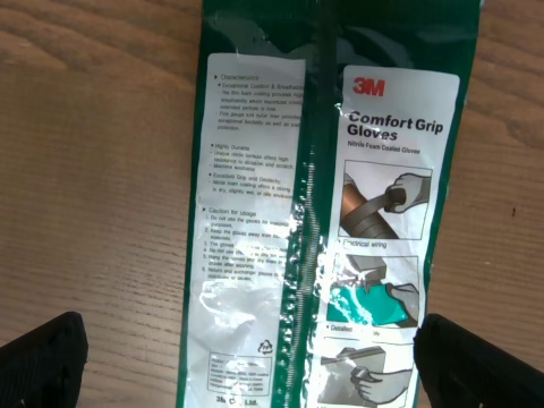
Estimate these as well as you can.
If I'm looking through this camera, how far away is the point at (94,298)?
Options: 39.7 cm | 20.4 cm | 77.2 cm | 150.2 cm
=> 20.4 cm
For this image, determine the depth of the point at (189,351).
Options: 35.9 cm | 20.2 cm
=> 20.2 cm
The point at (433,326) and the point at (20,30): distance?
Options: 23.2 cm | 38.6 cm | 13.9 cm
=> 23.2 cm
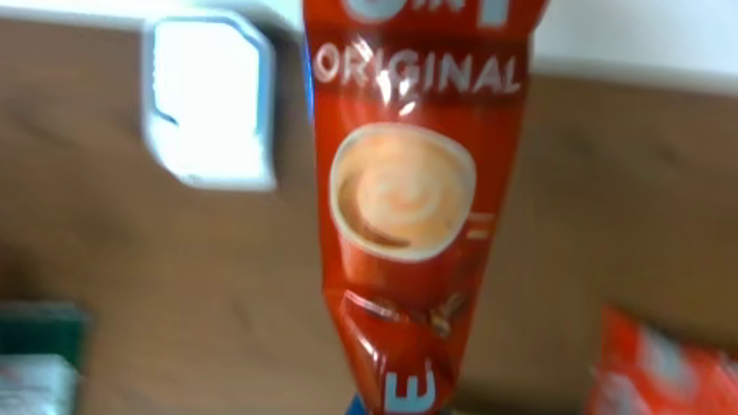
If I'm looking through this camera, how far away is the point at (42,261)?
Options: 10.8 cm | 47.8 cm | 22.7 cm | 5.1 cm
=> 47.8 cm
For this image, determine the depth of the point at (107,107).
Options: 75.0 cm | 52.3 cm | 36.5 cm
=> 52.3 cm
The point at (679,251) and the point at (654,71): distance?
Options: 39.3 cm | 18.3 cm
=> 18.3 cm
